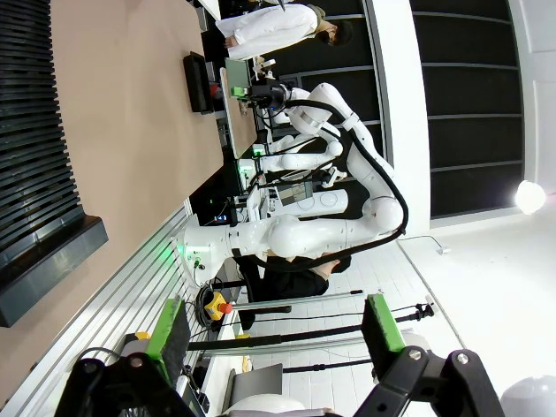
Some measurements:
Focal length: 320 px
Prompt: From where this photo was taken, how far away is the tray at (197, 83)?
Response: About 914 mm.

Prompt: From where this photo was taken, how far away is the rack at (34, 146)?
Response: About 255 mm.

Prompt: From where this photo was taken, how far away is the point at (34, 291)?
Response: About 208 mm.

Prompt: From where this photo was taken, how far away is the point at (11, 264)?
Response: About 203 mm.

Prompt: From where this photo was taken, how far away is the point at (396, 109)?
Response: About 4426 mm.

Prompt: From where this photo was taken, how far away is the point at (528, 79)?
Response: About 3910 mm.

